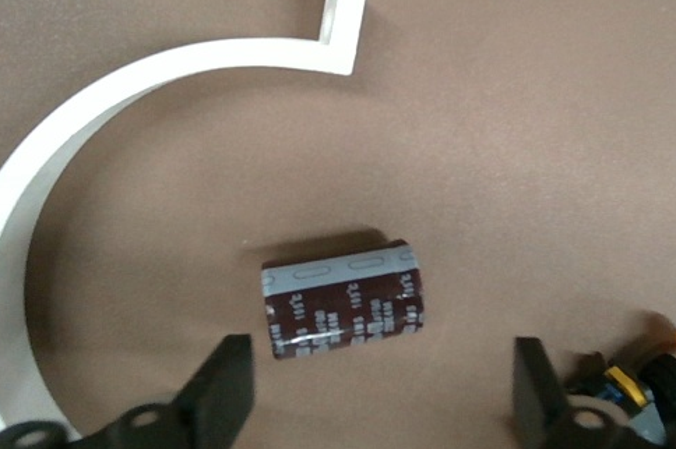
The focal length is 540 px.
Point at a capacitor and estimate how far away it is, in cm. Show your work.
Pixel: (345, 296)
Edges: (266, 315), (421, 284)
Size in the image = √((421 - 266)² + (315 - 284)²) = 158 px
Actual size ≈ 4.5 cm
Depth = focal length · actual size / size in the image = 540 · 4.5 / 158 = 15.4 cm
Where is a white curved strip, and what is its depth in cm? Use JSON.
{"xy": [60, 138], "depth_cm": 13.3}
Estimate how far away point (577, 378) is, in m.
0.214
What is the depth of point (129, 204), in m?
0.160
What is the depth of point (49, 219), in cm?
15.4
